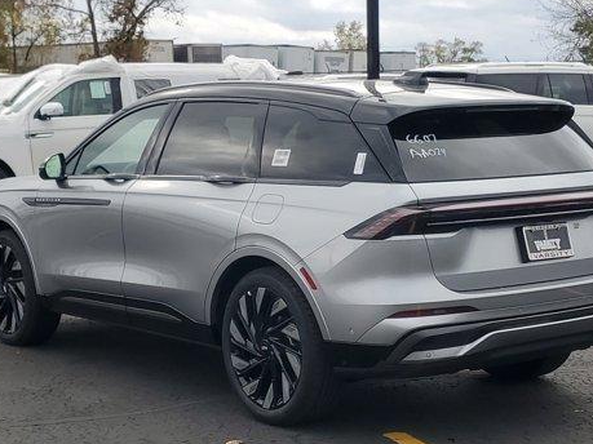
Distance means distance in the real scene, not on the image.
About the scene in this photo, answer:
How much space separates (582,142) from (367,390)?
181 cm

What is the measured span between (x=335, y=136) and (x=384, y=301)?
0.97 meters

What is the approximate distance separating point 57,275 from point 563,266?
3193mm

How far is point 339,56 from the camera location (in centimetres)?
4536

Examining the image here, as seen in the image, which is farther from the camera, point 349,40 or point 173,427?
point 349,40

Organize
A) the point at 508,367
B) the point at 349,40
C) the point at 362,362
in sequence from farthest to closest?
the point at 349,40 > the point at 508,367 > the point at 362,362

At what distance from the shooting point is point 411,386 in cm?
664

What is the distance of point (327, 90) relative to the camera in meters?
6.00

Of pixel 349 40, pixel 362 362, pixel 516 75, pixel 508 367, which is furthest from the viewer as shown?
pixel 349 40

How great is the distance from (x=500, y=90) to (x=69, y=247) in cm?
276

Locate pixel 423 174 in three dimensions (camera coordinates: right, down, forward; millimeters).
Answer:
(590, -220, 5424)

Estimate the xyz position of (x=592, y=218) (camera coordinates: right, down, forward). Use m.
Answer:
(1.47, -0.02, 5.79)

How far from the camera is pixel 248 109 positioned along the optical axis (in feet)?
20.7

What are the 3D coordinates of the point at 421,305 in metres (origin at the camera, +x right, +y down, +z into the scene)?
(0.56, 0.37, 5.21)

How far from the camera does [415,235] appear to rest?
5.25 metres

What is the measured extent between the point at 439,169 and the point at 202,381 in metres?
2.14

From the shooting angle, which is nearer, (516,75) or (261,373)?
(261,373)

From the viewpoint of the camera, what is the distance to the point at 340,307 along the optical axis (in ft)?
17.4

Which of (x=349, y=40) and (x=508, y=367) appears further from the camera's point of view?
(x=349, y=40)

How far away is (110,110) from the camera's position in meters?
14.7

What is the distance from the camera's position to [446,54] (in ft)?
191

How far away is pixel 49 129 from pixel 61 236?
7.25 m

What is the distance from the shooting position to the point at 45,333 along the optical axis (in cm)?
770
